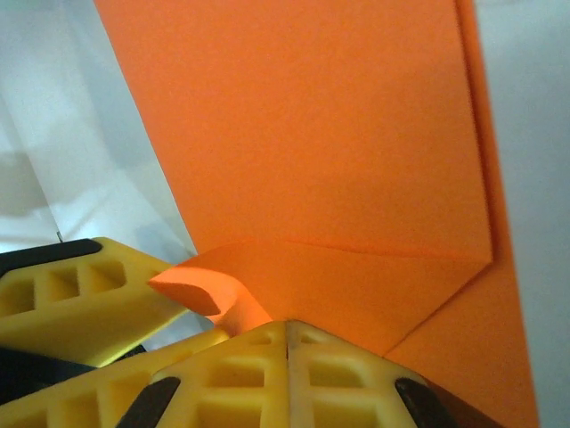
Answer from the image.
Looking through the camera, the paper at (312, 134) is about 6.3 cm away.
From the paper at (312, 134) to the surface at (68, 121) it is 22.1 cm.
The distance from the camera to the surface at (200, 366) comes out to 6.8 cm.
